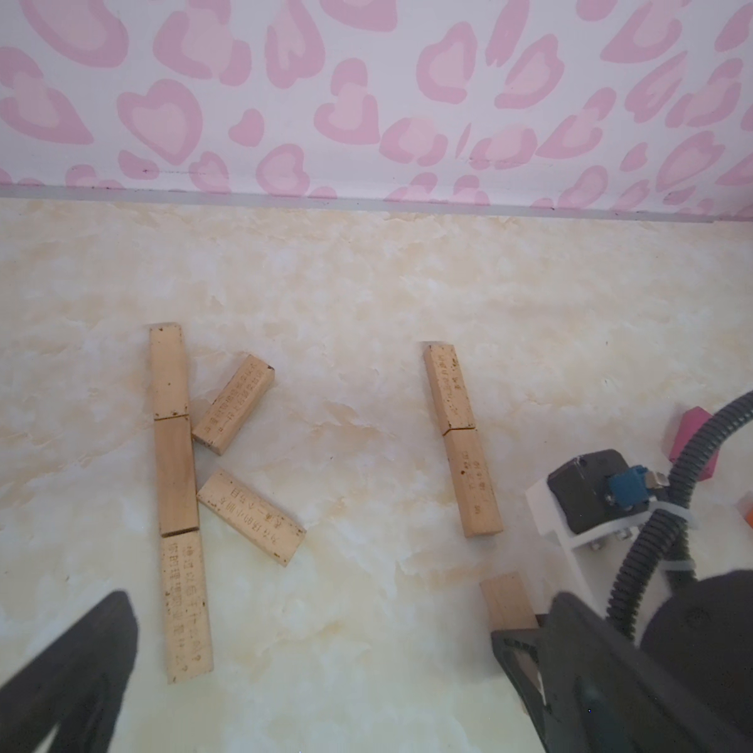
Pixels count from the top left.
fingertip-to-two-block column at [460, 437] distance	25.9 centimetres
